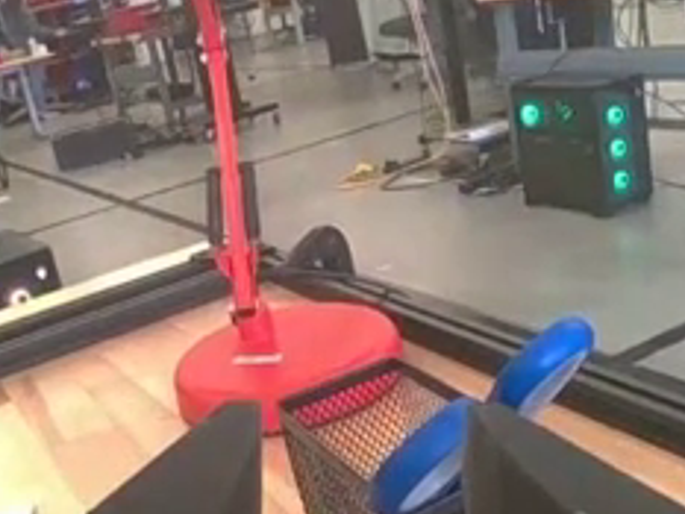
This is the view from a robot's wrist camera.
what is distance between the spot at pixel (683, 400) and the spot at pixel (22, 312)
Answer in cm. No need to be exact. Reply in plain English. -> The spot at pixel (22, 312) lies at a distance from the spot at pixel (683, 400) of about 57 centimeters.
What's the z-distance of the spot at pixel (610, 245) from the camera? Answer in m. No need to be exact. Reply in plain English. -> In camera coordinates, the spot at pixel (610, 245) has a depth of 3.20 meters.
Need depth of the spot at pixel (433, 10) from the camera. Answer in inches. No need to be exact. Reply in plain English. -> The spot at pixel (433, 10) sits 172 inches from the camera.
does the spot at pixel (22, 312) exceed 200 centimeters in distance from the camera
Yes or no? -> no
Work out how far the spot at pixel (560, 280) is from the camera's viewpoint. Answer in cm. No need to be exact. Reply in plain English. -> Seen from the camera, the spot at pixel (560, 280) lies at a depth of 297 centimeters.
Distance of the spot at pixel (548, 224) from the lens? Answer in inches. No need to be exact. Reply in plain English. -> Seen from the camera, the spot at pixel (548, 224) lies at a depth of 138 inches.
